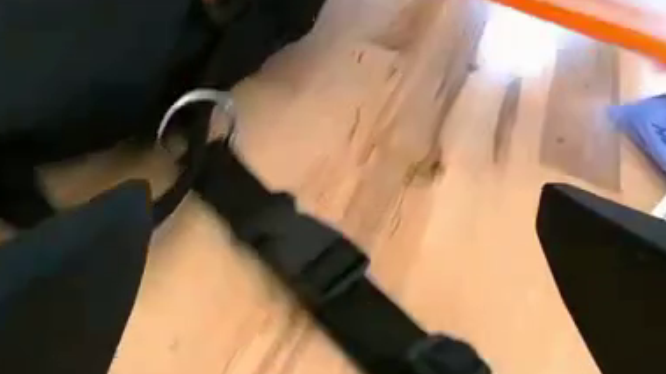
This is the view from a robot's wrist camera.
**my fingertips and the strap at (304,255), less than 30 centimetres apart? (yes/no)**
yes

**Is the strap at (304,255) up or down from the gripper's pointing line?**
down

